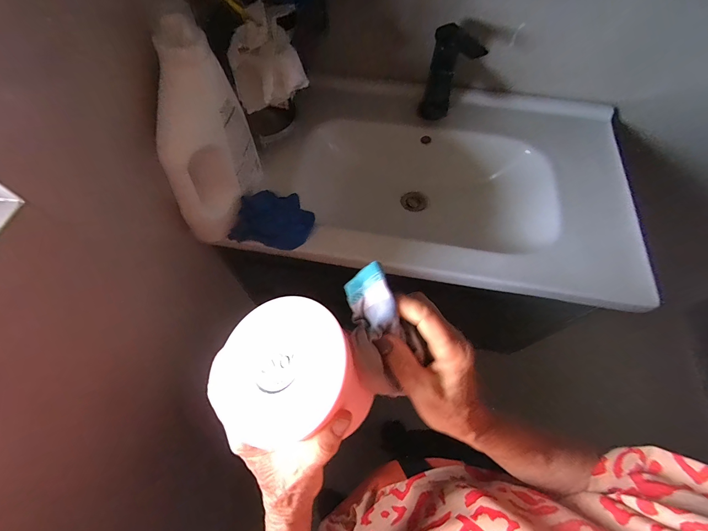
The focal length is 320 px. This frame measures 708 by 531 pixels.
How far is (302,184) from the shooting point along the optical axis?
0.774 meters

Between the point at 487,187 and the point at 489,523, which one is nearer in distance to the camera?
the point at 489,523

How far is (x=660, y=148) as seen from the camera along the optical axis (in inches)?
29.73

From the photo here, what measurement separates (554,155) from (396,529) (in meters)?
0.737

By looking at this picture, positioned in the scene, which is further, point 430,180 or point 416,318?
point 430,180

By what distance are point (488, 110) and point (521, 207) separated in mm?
253

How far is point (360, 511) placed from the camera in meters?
0.375

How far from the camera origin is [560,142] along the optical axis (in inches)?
26.63

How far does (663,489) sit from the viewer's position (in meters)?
0.242

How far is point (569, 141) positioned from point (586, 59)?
243mm

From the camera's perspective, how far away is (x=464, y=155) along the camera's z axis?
71.5 cm

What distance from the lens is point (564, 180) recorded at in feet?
2.183

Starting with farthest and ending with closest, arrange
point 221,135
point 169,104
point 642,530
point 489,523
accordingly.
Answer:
point 221,135
point 169,104
point 489,523
point 642,530

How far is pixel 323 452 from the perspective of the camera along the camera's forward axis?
0.214 meters

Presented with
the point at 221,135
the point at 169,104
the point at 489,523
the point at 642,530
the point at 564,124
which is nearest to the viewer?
the point at 642,530

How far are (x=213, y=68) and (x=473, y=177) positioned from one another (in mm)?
536

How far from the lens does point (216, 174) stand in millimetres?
475

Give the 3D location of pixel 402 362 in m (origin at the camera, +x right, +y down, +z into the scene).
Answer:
(0.037, 0.073, 0.240)

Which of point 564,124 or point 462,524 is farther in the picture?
point 564,124

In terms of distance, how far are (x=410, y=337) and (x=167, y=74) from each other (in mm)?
423

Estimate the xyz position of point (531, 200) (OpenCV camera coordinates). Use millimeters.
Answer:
(353, -129, 638)

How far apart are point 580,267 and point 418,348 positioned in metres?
0.457

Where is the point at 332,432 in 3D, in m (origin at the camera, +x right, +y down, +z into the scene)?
(-0.015, 0.112, 0.214)
